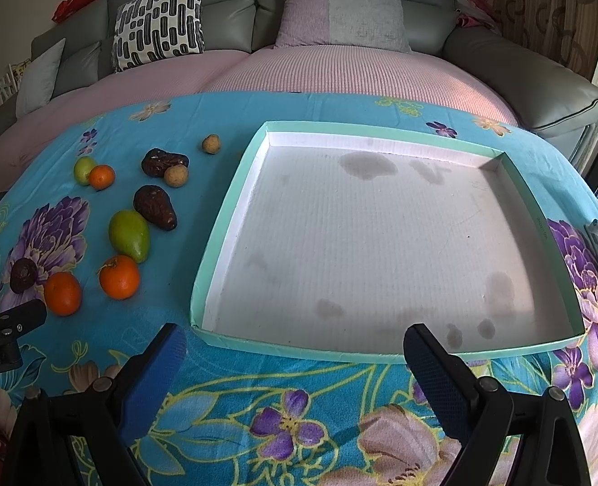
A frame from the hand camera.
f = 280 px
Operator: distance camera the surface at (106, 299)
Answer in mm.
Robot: 183
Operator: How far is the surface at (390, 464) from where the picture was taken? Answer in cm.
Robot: 11.1
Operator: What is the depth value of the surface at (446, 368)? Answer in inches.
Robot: 2.9
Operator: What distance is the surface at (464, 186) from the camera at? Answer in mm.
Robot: 252
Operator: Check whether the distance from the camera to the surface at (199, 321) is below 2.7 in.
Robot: No.
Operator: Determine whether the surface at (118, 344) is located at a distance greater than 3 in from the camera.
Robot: Yes.
